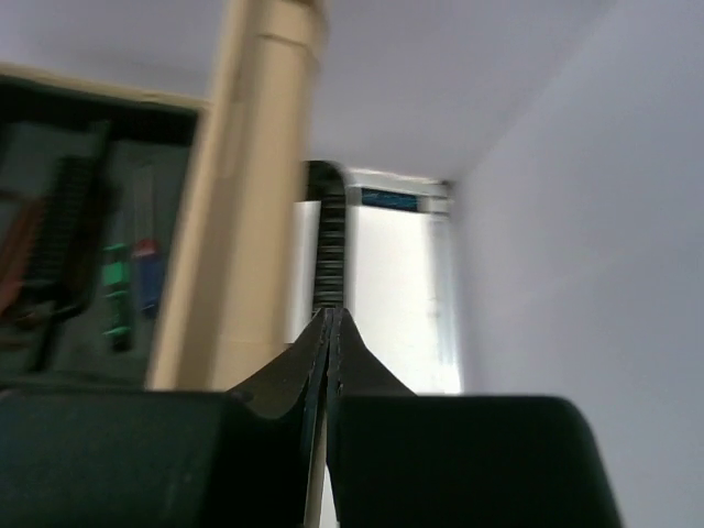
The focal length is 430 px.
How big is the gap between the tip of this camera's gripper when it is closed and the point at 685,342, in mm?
313

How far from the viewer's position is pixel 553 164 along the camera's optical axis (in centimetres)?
48.3

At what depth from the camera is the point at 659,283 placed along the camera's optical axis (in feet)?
1.137

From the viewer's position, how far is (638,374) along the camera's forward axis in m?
0.358

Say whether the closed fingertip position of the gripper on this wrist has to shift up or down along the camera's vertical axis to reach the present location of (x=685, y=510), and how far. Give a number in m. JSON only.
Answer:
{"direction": "down", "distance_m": 0.159}

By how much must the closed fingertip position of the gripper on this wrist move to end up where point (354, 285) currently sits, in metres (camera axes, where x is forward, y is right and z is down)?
(0.443, 0.010, 0.004)

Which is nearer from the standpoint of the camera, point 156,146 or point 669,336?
point 669,336

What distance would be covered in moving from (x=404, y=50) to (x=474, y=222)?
270 mm

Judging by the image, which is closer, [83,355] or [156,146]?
[83,355]

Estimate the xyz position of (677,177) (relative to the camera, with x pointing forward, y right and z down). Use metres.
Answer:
(0.340, 0.259, -0.074)

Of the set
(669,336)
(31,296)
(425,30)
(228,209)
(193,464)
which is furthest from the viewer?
(425,30)

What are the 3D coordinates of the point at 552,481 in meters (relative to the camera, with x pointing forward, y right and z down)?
(0.030, 0.014, 0.015)

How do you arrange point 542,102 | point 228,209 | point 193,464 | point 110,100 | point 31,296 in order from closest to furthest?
point 193,464
point 228,209
point 31,296
point 110,100
point 542,102

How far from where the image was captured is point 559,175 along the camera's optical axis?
1.554 feet

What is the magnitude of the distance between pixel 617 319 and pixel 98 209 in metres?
0.491

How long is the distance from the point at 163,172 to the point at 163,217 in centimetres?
5.3

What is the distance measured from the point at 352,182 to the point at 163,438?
0.644 meters

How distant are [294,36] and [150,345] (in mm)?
297

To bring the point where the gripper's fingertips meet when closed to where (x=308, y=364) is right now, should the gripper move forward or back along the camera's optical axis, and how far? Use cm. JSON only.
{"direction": "back", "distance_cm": 5.5}

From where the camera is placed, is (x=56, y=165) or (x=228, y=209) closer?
(x=228, y=209)

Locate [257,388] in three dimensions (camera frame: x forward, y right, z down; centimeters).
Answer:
(7.9, -1.7, 2.2)

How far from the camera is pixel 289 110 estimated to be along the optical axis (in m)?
0.186

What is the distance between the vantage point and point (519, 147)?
549mm

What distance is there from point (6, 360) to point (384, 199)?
1.609 ft

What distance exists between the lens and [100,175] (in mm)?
419

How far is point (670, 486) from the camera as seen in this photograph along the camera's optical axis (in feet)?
1.065

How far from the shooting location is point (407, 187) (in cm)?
68.1
